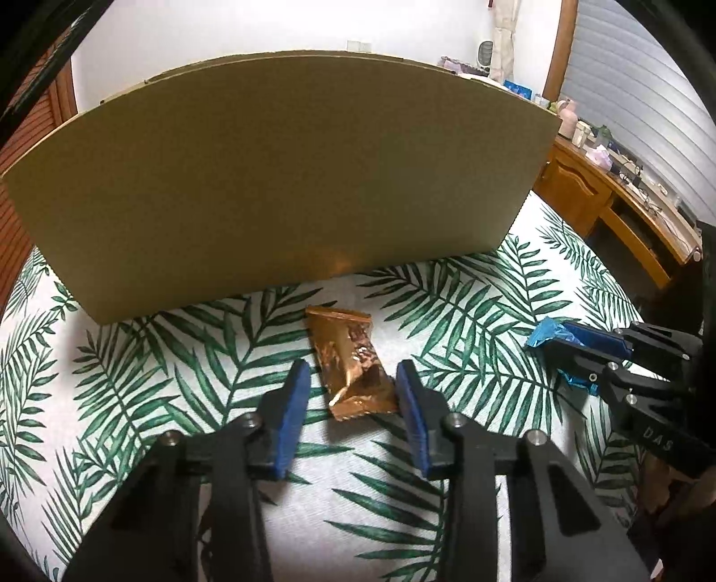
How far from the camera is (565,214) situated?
3.261ft

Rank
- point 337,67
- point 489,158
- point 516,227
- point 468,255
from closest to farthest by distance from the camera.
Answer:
point 337,67 → point 489,158 → point 468,255 → point 516,227

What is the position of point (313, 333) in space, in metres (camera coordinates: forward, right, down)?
(0.139, -0.022, 0.019)

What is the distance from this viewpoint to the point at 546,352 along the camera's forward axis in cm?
13.9

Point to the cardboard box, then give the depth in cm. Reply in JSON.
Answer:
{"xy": [286, 178], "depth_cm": 10.3}

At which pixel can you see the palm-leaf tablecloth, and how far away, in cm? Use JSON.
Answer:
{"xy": [134, 366], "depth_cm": 11.3}

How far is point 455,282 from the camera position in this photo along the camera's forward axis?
178 millimetres

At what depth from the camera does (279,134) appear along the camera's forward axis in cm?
8.5

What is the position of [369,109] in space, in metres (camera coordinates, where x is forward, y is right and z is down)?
(0.087, 0.005, -0.072)

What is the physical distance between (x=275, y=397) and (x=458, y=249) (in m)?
0.157

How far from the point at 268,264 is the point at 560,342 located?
17.5 cm

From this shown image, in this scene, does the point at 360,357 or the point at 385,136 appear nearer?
the point at 385,136

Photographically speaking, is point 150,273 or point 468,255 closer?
point 150,273

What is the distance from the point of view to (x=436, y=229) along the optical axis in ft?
0.529

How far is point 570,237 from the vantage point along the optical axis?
0.249 meters

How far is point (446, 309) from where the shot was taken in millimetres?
162

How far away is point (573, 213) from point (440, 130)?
1340mm

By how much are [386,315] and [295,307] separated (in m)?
0.052

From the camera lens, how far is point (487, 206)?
15.6 centimetres
